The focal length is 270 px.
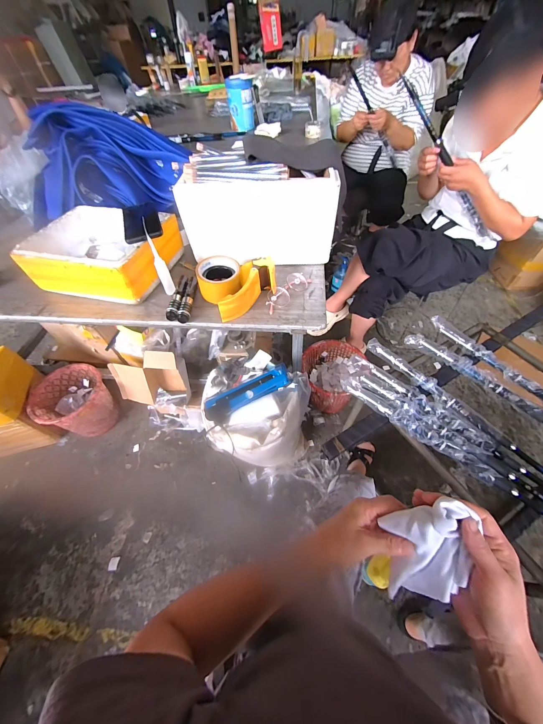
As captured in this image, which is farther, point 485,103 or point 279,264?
point 485,103

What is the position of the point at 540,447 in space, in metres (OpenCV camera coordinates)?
(1.140, 0.363, 1.124)

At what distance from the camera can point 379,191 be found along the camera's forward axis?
152.8 cm

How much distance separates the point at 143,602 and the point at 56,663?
0.844 feet

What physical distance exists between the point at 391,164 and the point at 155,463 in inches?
74.73

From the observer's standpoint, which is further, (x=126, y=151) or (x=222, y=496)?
(x=222, y=496)

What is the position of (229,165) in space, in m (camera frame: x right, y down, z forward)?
(-0.086, -0.397, 0.538)

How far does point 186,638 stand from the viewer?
0.280 meters

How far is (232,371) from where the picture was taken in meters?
0.928

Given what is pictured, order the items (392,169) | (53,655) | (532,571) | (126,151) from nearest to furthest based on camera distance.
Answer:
(532,571) < (126,151) < (53,655) < (392,169)

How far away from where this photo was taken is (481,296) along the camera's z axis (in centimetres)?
169.9

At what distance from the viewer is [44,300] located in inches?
24.04

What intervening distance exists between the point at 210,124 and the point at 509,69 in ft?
5.643

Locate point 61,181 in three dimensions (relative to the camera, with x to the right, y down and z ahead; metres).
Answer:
(-0.531, -0.456, 0.671)

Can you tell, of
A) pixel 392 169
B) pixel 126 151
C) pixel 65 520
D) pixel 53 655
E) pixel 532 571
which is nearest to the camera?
pixel 532 571

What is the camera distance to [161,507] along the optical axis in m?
1.041

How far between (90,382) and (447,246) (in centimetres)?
158.6

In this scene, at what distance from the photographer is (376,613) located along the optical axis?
83.6cm

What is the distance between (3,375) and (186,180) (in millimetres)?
1057

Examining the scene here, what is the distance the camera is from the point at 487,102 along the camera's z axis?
0.725 m

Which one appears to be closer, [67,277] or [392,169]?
[67,277]

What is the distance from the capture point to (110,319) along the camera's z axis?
1.858 ft

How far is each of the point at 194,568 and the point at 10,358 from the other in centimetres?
106.9
